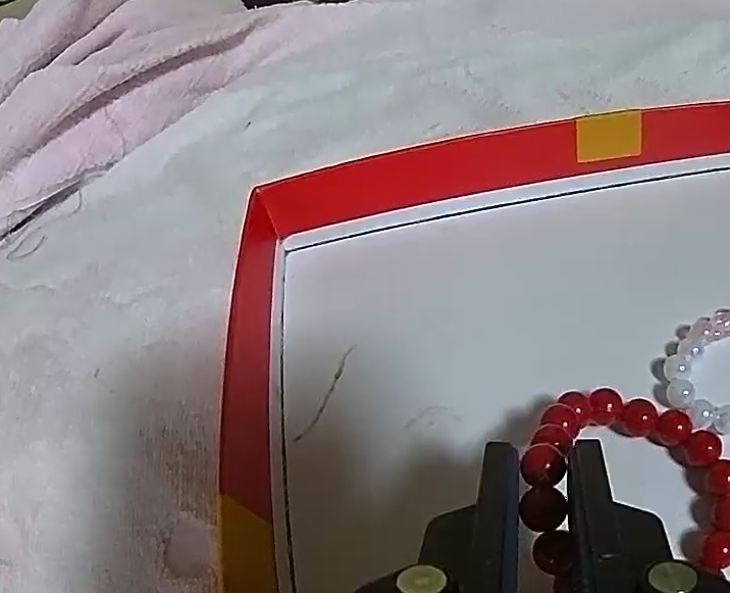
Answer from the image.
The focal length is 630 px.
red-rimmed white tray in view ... Yes.
